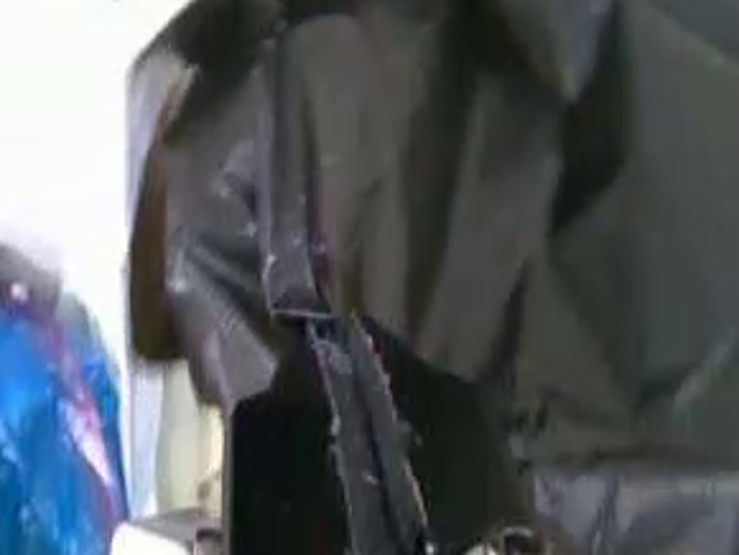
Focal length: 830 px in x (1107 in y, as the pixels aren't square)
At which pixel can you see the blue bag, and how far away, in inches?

(6, 467), 22.7 in

